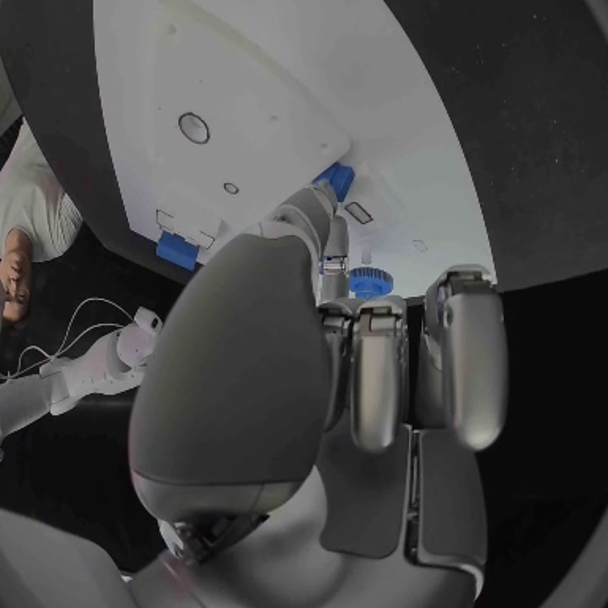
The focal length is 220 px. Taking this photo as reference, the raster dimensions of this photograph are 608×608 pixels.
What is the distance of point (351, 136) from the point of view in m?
0.106

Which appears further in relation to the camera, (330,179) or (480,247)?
(480,247)

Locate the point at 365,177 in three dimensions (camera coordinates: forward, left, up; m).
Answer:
(0.124, -0.040, 0.064)

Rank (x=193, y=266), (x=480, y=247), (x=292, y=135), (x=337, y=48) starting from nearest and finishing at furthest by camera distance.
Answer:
(x=337, y=48)
(x=292, y=135)
(x=480, y=247)
(x=193, y=266)

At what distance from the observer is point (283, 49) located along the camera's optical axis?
7.0cm

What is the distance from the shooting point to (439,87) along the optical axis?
71mm

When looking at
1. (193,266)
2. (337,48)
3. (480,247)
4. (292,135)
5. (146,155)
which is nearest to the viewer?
(337,48)

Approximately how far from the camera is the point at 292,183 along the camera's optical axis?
139 millimetres

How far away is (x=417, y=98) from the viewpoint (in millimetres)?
79

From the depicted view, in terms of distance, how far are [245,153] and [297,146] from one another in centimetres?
3.6

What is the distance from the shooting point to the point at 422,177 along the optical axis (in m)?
0.118

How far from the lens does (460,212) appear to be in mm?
133

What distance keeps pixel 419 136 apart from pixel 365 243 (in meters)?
0.103

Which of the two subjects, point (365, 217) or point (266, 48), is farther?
point (365, 217)

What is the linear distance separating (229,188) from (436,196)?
158 millimetres

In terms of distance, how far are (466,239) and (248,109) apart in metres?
0.191

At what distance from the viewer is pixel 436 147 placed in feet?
0.322

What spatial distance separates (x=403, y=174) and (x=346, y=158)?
1.54 inches

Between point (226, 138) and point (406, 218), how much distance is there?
0.141 meters

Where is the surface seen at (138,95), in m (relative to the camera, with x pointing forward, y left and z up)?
(0.085, 0.108, 0.106)

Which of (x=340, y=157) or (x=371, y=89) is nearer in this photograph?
(x=371, y=89)

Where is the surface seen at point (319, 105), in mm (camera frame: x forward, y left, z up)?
(92, -9, 83)

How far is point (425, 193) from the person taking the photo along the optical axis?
12.8 centimetres
